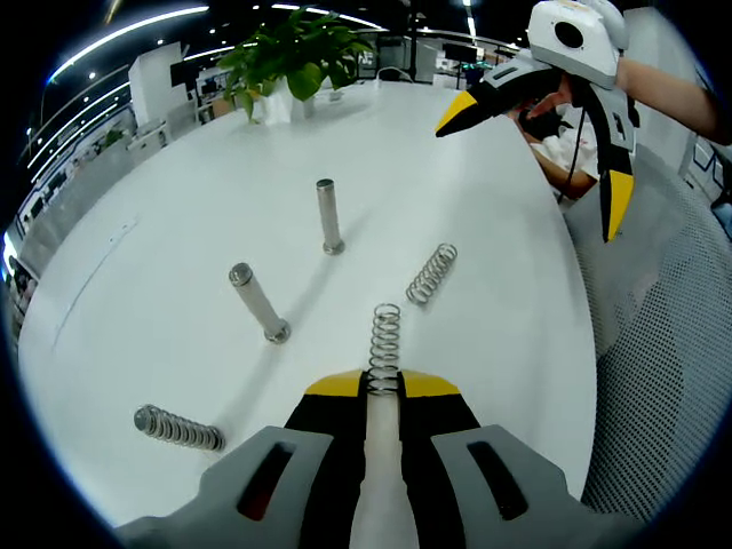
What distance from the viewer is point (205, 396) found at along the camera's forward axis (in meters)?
0.109

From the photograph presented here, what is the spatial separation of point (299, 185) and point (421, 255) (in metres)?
0.174

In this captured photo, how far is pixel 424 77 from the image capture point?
4216mm

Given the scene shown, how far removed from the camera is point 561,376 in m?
0.116

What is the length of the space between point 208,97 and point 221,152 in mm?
4556

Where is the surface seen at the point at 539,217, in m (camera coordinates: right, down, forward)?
(0.193, -0.058, 0.235)

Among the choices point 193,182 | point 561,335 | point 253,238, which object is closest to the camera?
point 561,335

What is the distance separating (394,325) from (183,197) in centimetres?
36.3

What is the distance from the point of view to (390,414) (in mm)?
113

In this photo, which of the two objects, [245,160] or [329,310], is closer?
[329,310]

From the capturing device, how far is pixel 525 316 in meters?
0.151

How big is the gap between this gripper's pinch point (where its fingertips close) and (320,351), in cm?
4.3

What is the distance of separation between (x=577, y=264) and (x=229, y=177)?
0.462m

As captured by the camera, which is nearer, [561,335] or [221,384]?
[221,384]

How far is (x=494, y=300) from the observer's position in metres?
0.161

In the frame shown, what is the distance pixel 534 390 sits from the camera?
11.4cm

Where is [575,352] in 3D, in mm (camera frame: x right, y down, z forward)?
(150, 64, 126)

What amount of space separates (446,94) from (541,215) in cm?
105.3

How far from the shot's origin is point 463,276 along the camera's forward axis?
0.176 m

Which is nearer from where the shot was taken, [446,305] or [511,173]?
[446,305]

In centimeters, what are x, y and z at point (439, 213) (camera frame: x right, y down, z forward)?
(6.4, -5.3, 23.0)

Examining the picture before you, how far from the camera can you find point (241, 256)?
190 millimetres

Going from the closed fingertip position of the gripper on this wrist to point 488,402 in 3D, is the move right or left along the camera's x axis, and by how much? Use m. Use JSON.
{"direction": "right", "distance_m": 0.062}

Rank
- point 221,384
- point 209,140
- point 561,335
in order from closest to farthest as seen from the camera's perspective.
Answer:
point 221,384 < point 561,335 < point 209,140

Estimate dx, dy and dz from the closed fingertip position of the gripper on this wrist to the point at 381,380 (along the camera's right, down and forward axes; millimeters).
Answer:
(0, 2, 3)

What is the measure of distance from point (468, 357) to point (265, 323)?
0.122 metres

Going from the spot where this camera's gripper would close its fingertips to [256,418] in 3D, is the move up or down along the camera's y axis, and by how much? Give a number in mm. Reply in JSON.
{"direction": "down", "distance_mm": 27}
